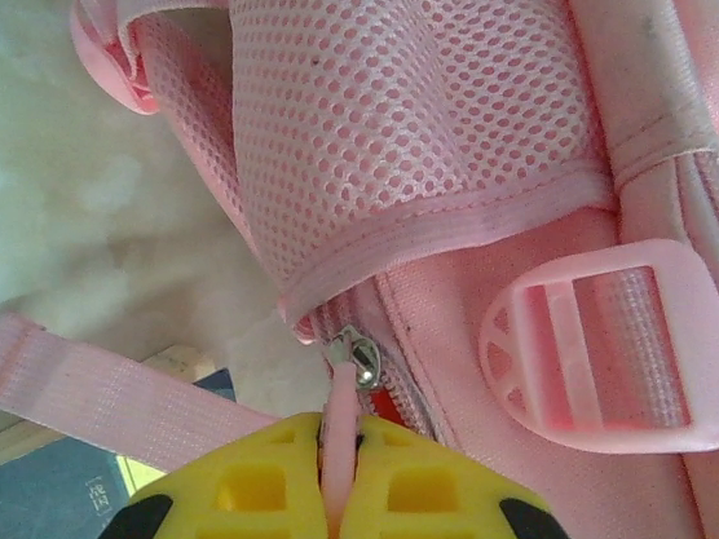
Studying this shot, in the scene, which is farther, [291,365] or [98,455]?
[291,365]

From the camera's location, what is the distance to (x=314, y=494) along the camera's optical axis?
0.214 ft

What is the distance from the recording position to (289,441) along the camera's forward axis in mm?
80

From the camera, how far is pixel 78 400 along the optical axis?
151 mm

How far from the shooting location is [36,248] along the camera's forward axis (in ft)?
0.531

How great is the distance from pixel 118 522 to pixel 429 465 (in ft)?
0.135

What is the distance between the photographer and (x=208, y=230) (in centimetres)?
20.9

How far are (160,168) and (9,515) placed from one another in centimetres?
12.6

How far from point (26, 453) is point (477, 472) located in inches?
5.93

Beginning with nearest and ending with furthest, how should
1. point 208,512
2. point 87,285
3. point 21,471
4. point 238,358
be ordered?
point 208,512 → point 21,471 → point 87,285 → point 238,358

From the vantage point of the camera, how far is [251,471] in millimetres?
72

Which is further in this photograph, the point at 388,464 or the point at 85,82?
the point at 85,82

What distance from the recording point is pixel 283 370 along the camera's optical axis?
0.249 m

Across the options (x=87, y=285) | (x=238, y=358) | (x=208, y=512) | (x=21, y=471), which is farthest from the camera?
(x=238, y=358)

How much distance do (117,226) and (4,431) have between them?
76 millimetres

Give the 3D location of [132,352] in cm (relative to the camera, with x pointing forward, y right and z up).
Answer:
(19.0, -8.7, -3.2)

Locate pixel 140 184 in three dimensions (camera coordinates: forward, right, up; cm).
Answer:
(18.7, -8.3, 3.2)

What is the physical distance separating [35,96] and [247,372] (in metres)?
0.139

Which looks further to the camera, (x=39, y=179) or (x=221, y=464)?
(x=39, y=179)

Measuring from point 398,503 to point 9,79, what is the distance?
0.169 meters

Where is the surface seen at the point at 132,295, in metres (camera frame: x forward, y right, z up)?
(0.188, -0.086, -0.010)

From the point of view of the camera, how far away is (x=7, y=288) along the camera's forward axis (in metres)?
0.156

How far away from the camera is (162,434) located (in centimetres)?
15.2
